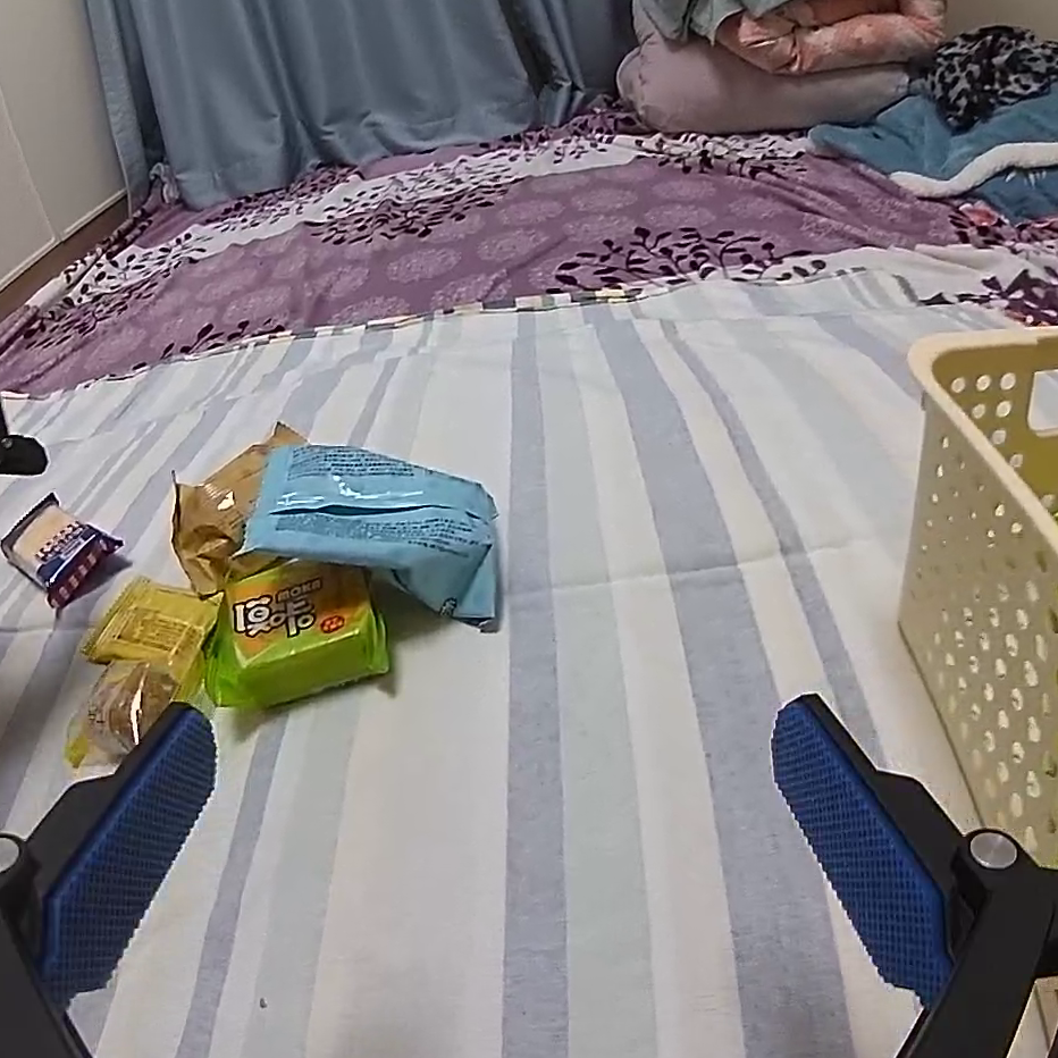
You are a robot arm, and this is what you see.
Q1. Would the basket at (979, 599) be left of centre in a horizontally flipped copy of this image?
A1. Yes

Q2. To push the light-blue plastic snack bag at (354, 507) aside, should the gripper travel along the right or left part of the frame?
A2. Left

